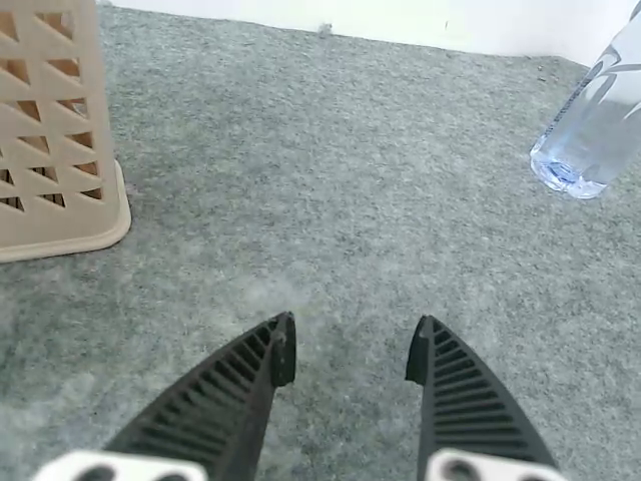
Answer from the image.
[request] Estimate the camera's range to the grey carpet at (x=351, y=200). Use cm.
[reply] 25.1 cm
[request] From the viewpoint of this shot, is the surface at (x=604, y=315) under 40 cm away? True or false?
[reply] true
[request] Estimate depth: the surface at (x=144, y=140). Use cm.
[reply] 25.1 cm
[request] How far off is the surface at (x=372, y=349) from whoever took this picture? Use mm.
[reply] 200 mm
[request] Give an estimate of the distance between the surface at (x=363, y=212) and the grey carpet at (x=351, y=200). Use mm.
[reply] 10 mm
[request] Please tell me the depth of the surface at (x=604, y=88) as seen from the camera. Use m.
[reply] 0.249 m
